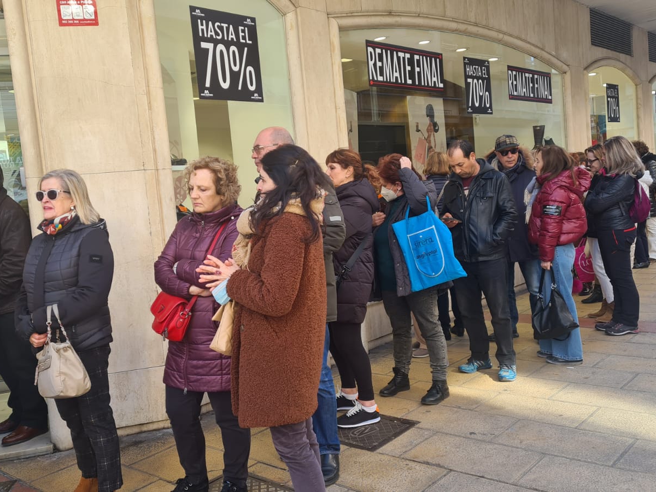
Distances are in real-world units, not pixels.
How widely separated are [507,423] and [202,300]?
7.42ft

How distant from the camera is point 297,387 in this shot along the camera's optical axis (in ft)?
8.67

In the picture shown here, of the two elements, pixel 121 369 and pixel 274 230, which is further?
pixel 121 369

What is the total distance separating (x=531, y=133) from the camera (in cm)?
1053

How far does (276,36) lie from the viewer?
589 cm

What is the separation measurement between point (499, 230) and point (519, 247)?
1066 millimetres

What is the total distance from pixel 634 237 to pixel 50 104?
5.18 meters

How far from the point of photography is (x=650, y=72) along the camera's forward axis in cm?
1479

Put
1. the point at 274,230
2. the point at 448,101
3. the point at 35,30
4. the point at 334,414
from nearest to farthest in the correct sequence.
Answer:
the point at 274,230 < the point at 334,414 < the point at 35,30 < the point at 448,101

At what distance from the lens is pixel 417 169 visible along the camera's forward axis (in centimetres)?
800

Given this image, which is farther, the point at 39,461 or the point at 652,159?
the point at 652,159

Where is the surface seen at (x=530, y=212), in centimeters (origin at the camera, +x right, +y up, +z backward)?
(181, 30, -577)

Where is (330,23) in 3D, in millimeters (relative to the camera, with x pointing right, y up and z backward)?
(23, 2203, -6320)

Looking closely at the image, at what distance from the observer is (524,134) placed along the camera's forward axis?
10.4 metres

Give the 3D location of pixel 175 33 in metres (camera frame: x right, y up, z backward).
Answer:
(-1.22, 1.70, -5.07)

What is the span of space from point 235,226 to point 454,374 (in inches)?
112

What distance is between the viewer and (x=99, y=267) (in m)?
3.26

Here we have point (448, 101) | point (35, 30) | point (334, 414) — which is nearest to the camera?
point (334, 414)

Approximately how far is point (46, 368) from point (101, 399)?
15.1 inches

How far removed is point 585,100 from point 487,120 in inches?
135

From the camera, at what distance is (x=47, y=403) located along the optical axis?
14.8 feet

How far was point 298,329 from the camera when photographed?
2.64m

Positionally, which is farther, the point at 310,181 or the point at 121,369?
the point at 121,369
